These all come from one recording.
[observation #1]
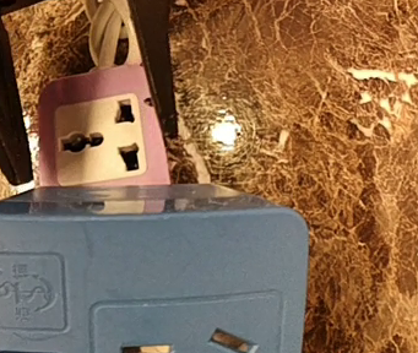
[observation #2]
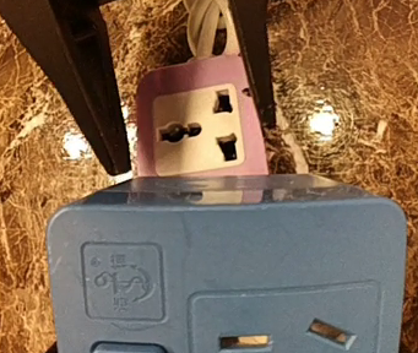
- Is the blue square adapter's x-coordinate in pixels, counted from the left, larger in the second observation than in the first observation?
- yes
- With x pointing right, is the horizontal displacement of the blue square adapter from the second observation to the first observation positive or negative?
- negative
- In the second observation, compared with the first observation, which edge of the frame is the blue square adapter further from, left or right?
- left
